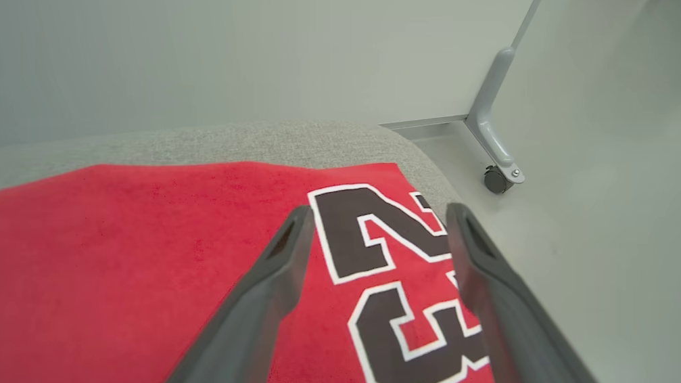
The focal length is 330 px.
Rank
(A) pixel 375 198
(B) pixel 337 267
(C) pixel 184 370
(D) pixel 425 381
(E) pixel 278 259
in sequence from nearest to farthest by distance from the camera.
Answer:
(C) pixel 184 370, (E) pixel 278 259, (D) pixel 425 381, (B) pixel 337 267, (A) pixel 375 198

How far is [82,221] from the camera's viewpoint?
13.4cm

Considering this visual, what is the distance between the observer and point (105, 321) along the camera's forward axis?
0.389 feet

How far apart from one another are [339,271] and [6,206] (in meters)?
0.134

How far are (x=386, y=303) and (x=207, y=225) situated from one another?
3.18 inches

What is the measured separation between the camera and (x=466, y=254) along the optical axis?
0.084 m

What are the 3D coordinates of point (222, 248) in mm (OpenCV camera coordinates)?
(-47, 23, 139)

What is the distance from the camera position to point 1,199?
5.36 inches

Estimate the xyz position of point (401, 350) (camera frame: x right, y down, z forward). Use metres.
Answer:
(0.024, 0.062, 0.128)

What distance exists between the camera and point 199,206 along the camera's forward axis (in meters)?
0.144

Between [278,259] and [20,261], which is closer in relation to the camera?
[278,259]

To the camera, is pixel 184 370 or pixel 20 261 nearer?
pixel 184 370

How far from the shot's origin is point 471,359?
0.427 ft

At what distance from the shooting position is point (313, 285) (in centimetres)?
13.9

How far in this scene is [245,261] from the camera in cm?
13.9

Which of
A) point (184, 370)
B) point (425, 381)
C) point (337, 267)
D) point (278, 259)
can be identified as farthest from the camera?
point (337, 267)

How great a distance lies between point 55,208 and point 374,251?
129 millimetres

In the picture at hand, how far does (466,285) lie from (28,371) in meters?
0.136

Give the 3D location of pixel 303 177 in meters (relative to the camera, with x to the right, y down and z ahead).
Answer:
(-0.017, -0.006, 0.162)

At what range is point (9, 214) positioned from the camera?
13.3cm

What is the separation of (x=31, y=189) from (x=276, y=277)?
12.5 centimetres

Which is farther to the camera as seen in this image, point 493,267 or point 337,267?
point 337,267
